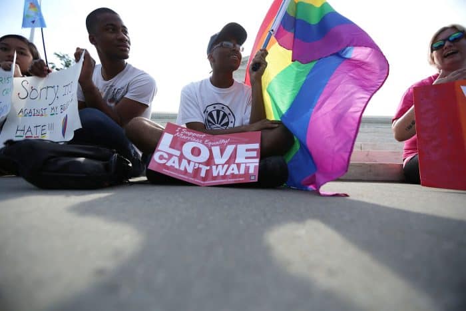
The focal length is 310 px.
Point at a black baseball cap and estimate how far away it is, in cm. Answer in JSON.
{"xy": [228, 34], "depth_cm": 186.6}
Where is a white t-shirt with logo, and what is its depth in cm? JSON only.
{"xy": [124, 87], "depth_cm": 171.1}
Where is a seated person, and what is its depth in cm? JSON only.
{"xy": [112, 88], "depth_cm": 172.6}
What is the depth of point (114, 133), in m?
1.50
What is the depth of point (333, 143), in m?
1.31
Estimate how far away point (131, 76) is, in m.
1.75
